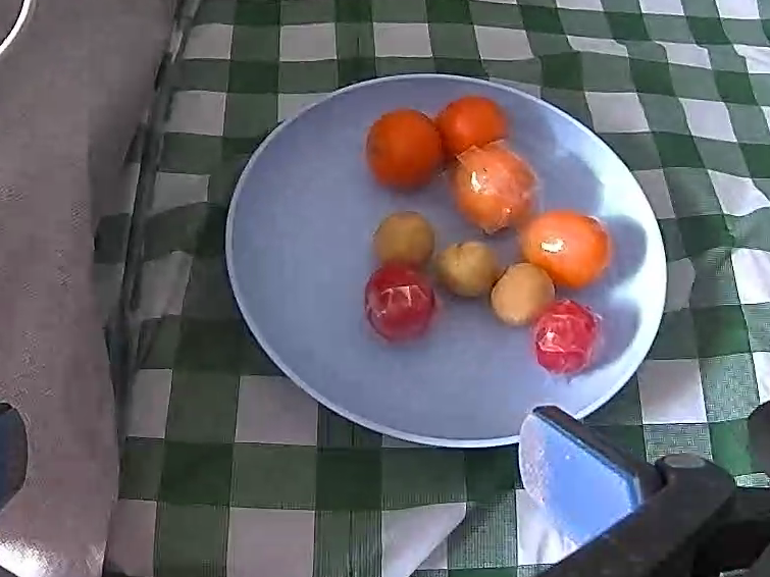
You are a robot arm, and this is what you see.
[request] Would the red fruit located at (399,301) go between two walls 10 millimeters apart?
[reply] no
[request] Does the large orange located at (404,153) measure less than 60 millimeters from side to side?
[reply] yes
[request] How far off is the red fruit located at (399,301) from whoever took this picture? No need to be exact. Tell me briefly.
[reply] Roughly 297 millimeters from the viewpoint.
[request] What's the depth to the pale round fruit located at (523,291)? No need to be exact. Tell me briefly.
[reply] Somewhere near 302 millimeters.
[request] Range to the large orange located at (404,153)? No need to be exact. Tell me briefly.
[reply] It's roughly 341 millimeters from the lens.
